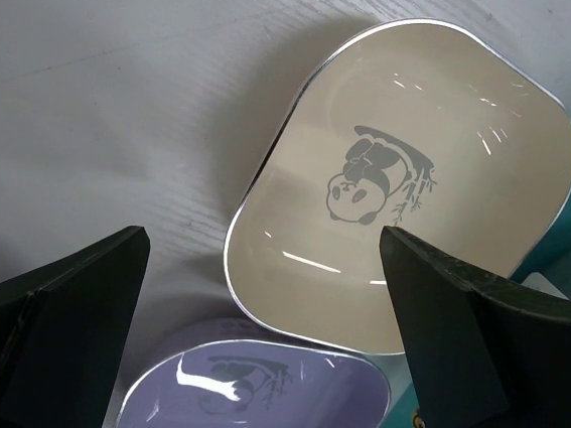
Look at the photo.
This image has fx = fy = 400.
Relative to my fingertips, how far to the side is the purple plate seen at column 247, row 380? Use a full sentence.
To be in line with the purple plate seen at column 247, row 380, the fingertips should slide 1.3 cm left.
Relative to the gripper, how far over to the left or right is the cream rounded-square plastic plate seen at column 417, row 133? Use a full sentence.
The left/right displacement of the cream rounded-square plastic plate seen at column 417, row 133 relative to the tool tip is 7.3 cm right.
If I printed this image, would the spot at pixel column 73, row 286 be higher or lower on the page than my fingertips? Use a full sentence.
In the image, the spot at pixel column 73, row 286 appears lower than the fingertips.
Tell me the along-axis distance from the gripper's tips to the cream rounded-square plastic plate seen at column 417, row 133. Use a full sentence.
The along-axis distance from the fingertips to the cream rounded-square plastic plate seen at column 417, row 133 works out to 6.0 cm.
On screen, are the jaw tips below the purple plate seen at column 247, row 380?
No.
